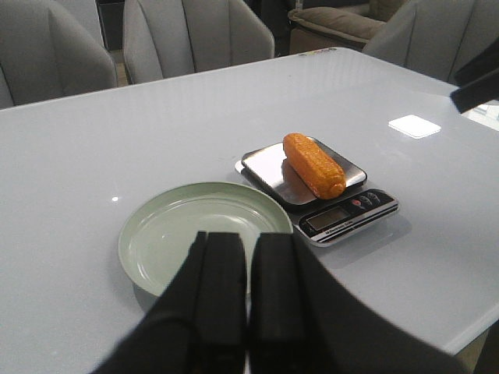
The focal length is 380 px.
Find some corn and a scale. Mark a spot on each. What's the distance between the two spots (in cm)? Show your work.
Corn: pixel (323, 175), depth ≈ 45.9 cm
Scale: pixel (324, 221), depth ≈ 46.6 cm
Gap across the image ≈ 5.6 cm
Depth gap = 46.6 - 45.9 = 0.7 cm
Distance = √(gap across the image² + depth gap²) = √(5.6² + 0.7²) = 5.6 cm
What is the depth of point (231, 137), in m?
0.693
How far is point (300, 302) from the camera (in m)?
0.085
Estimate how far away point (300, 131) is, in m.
0.715
